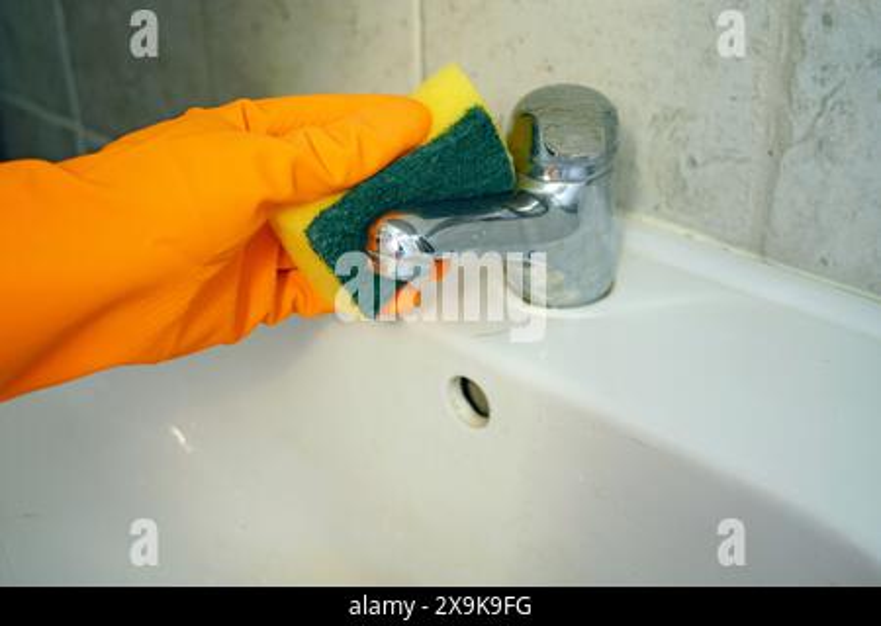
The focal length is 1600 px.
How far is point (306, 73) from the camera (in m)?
0.808
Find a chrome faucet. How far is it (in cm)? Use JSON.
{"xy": [533, 210], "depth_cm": 62.6}
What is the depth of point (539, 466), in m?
0.646
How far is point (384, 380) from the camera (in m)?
0.695
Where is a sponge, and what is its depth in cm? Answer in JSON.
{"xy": [400, 186], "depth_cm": 62.4}
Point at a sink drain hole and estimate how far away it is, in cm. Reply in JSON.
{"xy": [468, 402], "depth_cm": 67.8}
